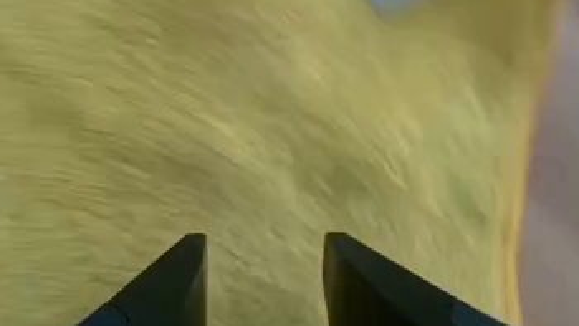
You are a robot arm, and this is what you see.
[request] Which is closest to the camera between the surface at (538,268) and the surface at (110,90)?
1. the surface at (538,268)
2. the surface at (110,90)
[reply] 2. the surface at (110,90)
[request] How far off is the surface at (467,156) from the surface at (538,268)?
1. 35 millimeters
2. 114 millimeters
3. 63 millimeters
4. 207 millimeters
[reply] 1. 35 millimeters
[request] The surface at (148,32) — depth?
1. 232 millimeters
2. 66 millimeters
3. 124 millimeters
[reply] 3. 124 millimeters
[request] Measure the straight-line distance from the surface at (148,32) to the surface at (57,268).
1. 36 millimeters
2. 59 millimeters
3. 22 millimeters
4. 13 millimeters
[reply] 2. 59 millimeters
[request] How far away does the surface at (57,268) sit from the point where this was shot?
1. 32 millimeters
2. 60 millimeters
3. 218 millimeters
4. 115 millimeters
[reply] 4. 115 millimeters
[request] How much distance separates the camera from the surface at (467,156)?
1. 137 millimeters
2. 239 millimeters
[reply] 1. 137 millimeters
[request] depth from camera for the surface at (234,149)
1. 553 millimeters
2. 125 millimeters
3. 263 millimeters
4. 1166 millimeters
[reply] 2. 125 millimeters
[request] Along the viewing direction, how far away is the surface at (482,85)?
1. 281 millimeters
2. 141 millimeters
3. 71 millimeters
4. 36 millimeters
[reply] 2. 141 millimeters
